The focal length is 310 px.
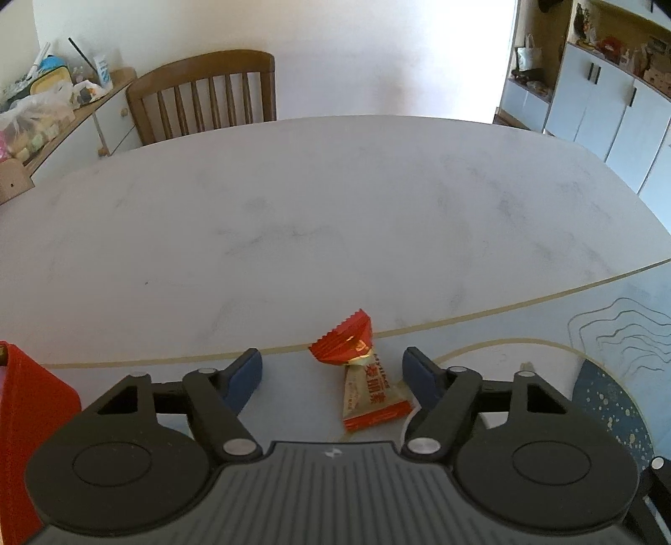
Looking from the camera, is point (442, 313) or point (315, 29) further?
point (315, 29)

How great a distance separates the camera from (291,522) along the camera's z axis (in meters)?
0.037

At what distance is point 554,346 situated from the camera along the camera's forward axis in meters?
0.164

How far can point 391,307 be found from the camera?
0.186 m

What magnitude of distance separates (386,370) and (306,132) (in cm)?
28.2

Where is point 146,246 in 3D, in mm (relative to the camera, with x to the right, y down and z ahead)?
(-149, -26, 221)

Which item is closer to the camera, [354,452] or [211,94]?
[354,452]

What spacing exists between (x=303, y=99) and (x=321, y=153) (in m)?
0.761

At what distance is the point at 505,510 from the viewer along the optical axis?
0.113 feet

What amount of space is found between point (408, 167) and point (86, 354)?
0.312m

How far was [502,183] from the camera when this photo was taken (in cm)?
27.6

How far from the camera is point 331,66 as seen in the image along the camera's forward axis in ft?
2.706

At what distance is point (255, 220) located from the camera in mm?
236

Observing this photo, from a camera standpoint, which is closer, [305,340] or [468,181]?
[305,340]

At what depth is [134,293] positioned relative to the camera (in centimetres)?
19.2

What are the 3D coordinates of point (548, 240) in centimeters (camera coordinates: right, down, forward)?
(18.8, -3.3, 22.4)

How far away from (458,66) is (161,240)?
1124 millimetres

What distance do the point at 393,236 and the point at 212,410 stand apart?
180 millimetres

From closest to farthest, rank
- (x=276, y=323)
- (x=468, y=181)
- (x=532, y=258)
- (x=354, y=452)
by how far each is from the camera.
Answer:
1. (x=354, y=452)
2. (x=276, y=323)
3. (x=532, y=258)
4. (x=468, y=181)

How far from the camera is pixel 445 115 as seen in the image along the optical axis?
3.319ft

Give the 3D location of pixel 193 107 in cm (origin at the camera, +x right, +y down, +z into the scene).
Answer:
(-42.2, -52.7, 79.1)

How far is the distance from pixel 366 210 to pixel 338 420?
160 millimetres

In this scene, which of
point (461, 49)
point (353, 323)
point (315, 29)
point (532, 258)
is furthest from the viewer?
point (461, 49)
